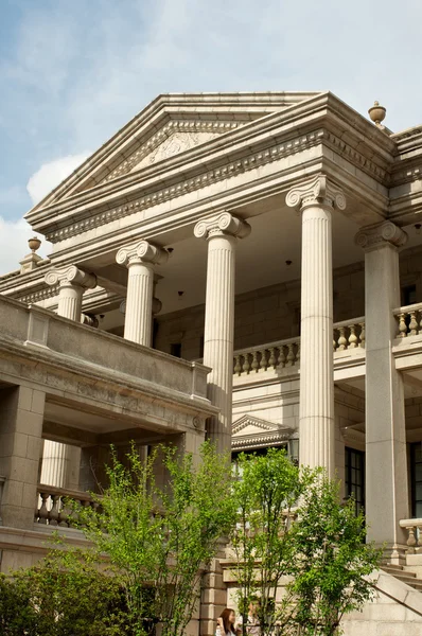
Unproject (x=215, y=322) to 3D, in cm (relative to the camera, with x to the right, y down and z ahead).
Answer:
(13, 13, 2589)

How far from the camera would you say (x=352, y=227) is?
28781mm

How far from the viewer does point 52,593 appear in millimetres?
15781

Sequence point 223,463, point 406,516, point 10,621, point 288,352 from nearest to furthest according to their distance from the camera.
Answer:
point 10,621 → point 223,463 → point 406,516 → point 288,352

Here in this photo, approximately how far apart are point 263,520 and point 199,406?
25.0 feet

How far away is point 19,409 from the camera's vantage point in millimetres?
20594

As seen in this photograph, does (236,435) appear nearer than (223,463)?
No

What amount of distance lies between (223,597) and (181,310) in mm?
15616

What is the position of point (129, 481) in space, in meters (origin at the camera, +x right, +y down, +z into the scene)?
(-1.64, 3.31, 19.16)

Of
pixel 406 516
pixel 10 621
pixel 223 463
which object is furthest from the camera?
pixel 406 516

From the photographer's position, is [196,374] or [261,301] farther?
[261,301]

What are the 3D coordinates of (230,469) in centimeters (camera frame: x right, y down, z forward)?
(39, 299, 1875)

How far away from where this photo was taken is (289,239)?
98.1 ft

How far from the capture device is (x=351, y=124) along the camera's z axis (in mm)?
25109

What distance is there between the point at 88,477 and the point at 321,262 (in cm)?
912

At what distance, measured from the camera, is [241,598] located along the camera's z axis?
1672 cm

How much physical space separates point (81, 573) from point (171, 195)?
1469 centimetres

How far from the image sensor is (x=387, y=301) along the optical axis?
26297 mm

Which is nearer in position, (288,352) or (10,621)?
(10,621)

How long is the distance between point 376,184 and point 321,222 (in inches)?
115

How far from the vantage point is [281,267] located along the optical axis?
32312mm

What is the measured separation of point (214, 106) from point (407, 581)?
1424 centimetres

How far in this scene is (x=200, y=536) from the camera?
16469 millimetres
